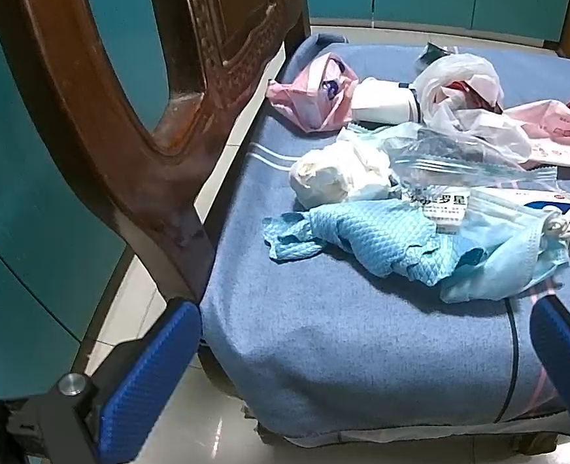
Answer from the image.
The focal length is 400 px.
1. Based on this photo, what's the distance between the blue blanket at column 380, row 343 and the blue cloth at column 367, row 238?
approximately 6.6 centimetres
2. Tell me if the spot at column 161, row 262 is beyond 30 centimetres from the camera. Reply YES or NO.
NO
3. Find the depth of the blue blanket at column 380, row 343.
approximately 23.4 centimetres
4. If I drew a straight line from the white plastic bag at column 458, row 94 to the blue face mask at column 504, row 264, how long would it be?
approximately 13.3 centimetres
